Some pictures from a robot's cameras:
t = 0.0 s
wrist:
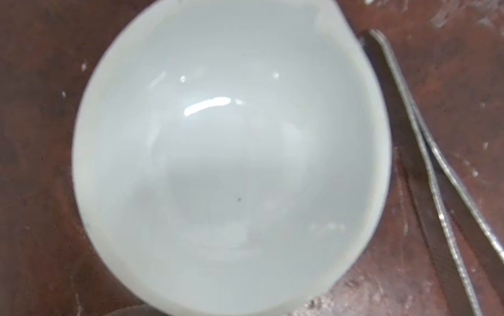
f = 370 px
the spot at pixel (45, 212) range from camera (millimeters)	86
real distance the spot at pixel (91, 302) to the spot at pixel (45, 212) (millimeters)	27
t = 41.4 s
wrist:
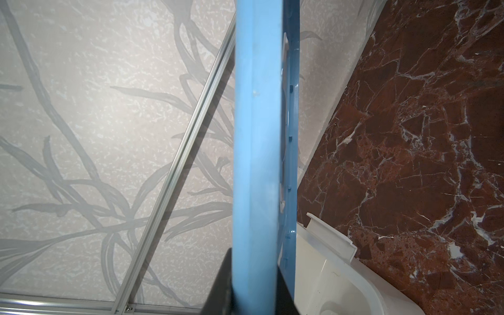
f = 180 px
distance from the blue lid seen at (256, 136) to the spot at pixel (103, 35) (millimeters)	544
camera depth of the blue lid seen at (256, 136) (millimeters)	59
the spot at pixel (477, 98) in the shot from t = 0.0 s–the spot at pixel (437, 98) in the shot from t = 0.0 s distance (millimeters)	11
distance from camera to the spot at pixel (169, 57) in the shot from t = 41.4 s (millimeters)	453
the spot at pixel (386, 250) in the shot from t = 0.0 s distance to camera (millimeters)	116
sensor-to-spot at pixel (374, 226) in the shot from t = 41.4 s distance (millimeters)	357
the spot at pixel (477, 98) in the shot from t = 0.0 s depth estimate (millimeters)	120
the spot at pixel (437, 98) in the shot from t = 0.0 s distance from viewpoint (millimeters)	117
